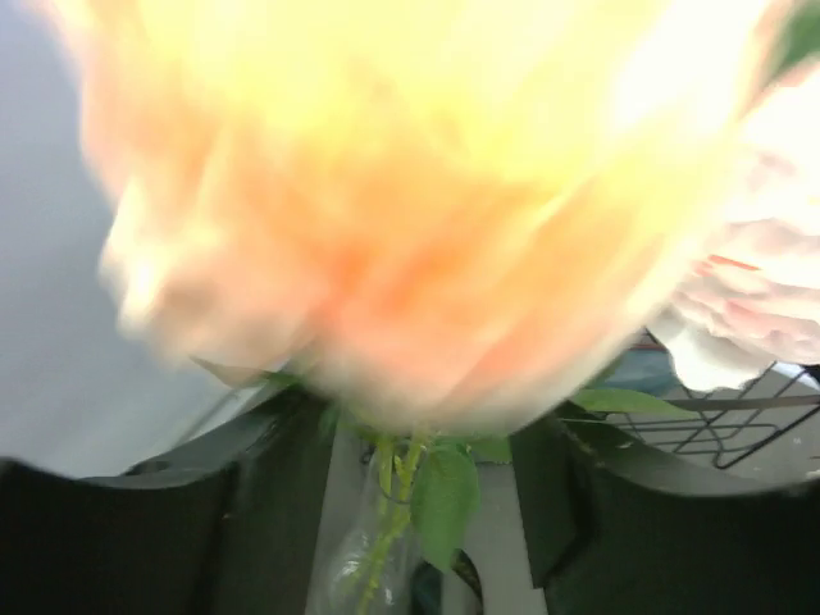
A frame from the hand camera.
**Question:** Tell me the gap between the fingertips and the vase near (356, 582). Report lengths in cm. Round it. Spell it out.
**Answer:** Twenty-eight centimetres.

